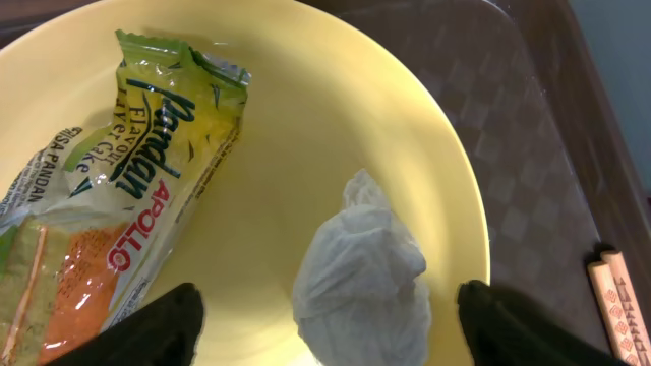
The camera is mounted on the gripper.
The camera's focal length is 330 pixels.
Input: Need depth of the point at (43,69) from the camera.
[A] 4 in
[B] 3 in
Output: A
Input: What's the camera's distance to the point at (412,338)?
[A] 4 in
[B] 5 in
[C] 8 in
Output: A
Input: delta depth the point at (180,19) vs the point at (184,297)? Measure in inches.
Output: 1 in
Input: If I'm looking through this camera, how far away is the point at (124,85)?
[A] 4 in
[B] 3 in
Output: A
